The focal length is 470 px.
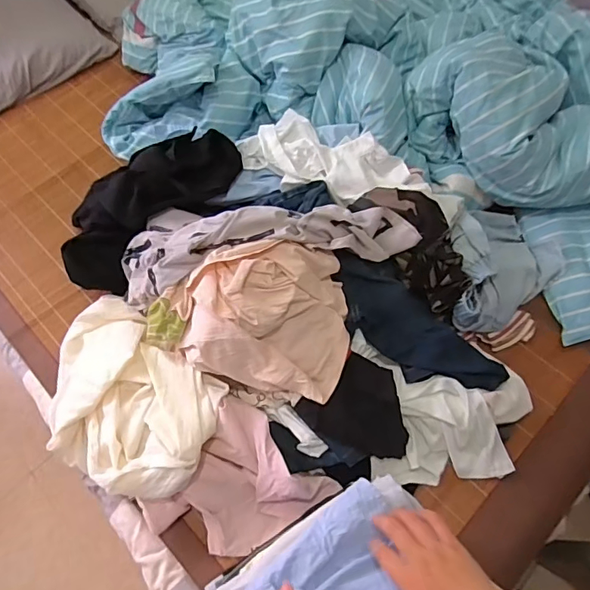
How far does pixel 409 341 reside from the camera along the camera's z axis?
769mm

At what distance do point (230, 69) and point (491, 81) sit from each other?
546 mm

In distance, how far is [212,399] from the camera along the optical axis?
2.390 ft

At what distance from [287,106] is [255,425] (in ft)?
2.193

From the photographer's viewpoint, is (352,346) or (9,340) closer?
(352,346)

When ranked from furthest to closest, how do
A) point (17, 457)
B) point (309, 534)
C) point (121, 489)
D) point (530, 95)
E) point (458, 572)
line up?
point (17, 457)
point (530, 95)
point (121, 489)
point (309, 534)
point (458, 572)

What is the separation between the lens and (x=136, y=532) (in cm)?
73.6

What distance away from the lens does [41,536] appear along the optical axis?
1135 millimetres

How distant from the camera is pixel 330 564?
0.519 m

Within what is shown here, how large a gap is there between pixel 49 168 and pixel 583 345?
3.980 ft

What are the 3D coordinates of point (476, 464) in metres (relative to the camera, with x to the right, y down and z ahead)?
(0.299, 0.279, 0.766)

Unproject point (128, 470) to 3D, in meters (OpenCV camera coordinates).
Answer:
(-0.243, 0.255, 0.679)

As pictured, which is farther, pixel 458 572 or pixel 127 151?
pixel 127 151

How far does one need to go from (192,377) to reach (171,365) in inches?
1.61

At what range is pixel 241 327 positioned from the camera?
26.95 inches

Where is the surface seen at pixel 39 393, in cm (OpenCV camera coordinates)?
(-46.4, 17.9, 84.7)

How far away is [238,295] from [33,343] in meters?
0.470

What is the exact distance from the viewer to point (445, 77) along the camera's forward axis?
0.869 meters

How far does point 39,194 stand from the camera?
1.087 metres

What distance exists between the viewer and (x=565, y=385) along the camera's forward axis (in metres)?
0.848

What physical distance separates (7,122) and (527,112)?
47.56 inches

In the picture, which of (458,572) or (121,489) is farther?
(121,489)

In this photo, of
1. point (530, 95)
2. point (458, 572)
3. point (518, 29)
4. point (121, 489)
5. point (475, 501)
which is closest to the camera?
point (458, 572)
